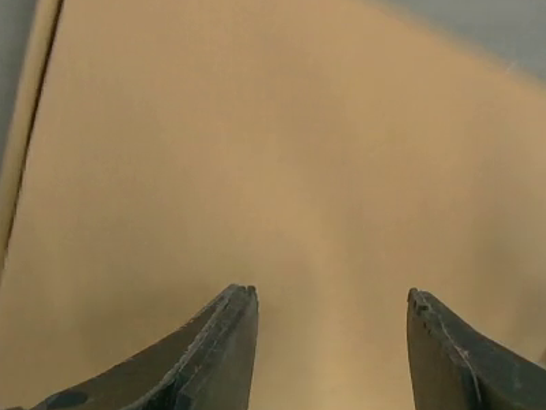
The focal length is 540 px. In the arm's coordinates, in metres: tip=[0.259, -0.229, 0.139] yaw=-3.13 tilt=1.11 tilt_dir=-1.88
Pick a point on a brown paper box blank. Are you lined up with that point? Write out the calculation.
Brown paper box blank: at (249, 122)
Spot straight below the gripper: (244, 302)
Offset right in the picture ≈ 0.000 m
Offset up in the picture ≈ 0.068 m
Picture right, in the arm's axes = (cos(yaw), sin(yaw)) = (cos(-3.13), sin(-3.13)) = (-1.000, -0.012)
Picture up, in the arm's axes = (-sin(yaw), cos(yaw)) = (0.012, -1.000)
Move = offset right · picture right + offset up · picture up = 0.000 · (-1.000, -0.012) + 0.068 · (0.012, -1.000) = (0.001, -0.068) m
New position = tip + move = (0.259, -0.229) + (0.001, -0.068) = (0.260, -0.297) m
Distance to move = √(0.001² + (-0.068)²) = 0.068 m
Lined up (within 0.02 m)? 0.068 ≥ 0.02, so no
